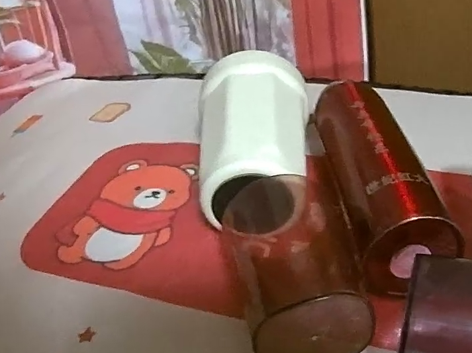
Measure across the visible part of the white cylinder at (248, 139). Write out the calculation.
True size ≈ 7.1 cm
Edges: (200, 139), (305, 140)
Size in the image = √((305 − 200)² + (140 − 139)²) = 105 px
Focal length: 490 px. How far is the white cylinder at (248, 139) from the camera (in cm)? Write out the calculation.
Depth = focal length × true size / size in the image = 490 × 7.1 / 105 = 33.1 cm
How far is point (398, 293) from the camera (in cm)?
26.8
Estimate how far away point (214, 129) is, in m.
0.325
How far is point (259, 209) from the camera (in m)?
0.266
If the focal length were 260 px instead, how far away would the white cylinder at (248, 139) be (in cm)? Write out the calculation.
Depth = focal length × true size / size in the image = 260 × 7.1 / 105 = 17.6 cm
